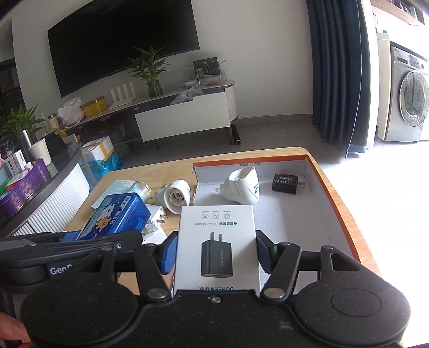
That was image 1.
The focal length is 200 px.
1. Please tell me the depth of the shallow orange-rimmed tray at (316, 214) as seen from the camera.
28.3 cm
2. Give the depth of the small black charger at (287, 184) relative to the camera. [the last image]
33.0 cm
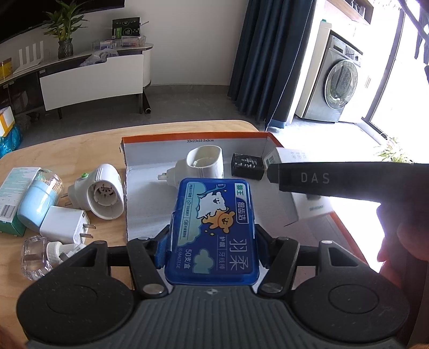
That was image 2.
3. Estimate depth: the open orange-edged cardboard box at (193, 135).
26.8 cm
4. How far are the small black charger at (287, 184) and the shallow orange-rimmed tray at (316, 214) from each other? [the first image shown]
7.6 cm
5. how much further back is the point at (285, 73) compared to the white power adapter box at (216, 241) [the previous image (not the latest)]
122.5 cm
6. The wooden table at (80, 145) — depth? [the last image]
29.2 cm
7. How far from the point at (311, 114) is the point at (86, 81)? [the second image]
166.1 cm
